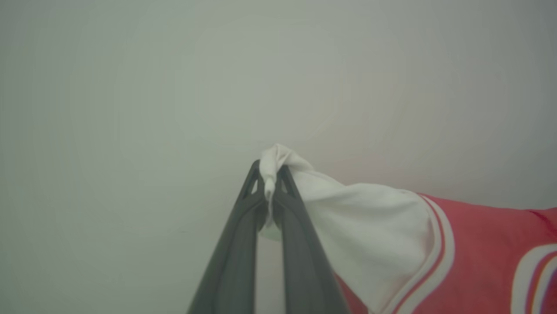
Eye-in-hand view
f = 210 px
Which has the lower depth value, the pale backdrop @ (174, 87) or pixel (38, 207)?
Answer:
The pale backdrop @ (174, 87).
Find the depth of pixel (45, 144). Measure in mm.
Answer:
263 millimeters.
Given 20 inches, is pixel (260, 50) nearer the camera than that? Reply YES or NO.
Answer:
YES.
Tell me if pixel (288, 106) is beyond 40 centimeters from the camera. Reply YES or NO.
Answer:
NO.
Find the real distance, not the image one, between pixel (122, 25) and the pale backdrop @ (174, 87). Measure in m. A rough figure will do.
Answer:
0.08 meters.
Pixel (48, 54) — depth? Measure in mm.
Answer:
225 millimeters.
